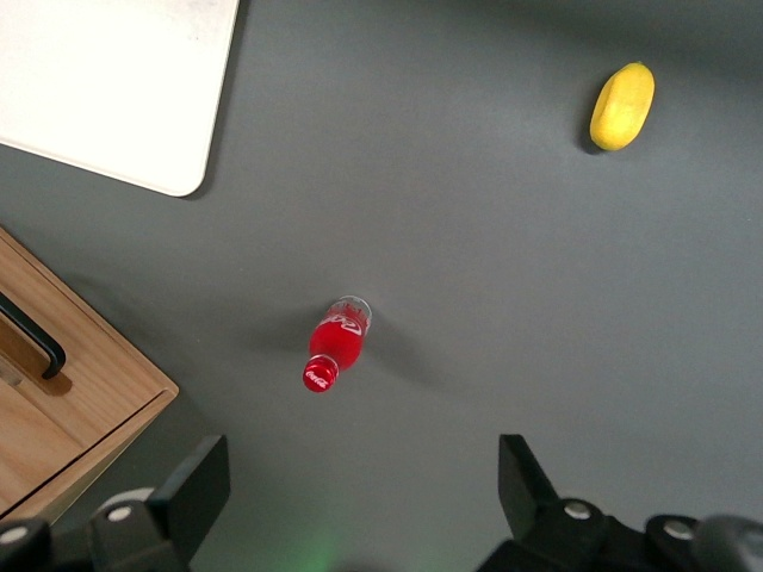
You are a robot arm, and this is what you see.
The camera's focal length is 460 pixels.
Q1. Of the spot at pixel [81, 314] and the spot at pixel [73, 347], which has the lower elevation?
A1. It's the spot at pixel [81, 314].

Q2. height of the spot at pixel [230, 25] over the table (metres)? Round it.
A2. It's 0.00 metres up.

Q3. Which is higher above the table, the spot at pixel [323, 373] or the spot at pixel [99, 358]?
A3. It's the spot at pixel [323, 373].

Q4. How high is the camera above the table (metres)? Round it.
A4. The camera is at 0.56 metres.

